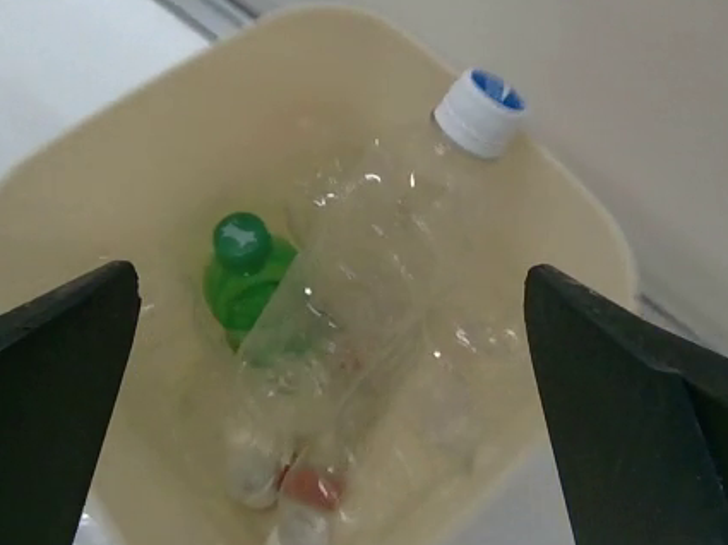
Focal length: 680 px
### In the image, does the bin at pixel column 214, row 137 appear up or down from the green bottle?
up

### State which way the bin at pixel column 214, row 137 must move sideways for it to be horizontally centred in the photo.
right

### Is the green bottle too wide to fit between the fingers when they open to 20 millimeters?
Yes.

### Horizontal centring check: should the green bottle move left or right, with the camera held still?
right

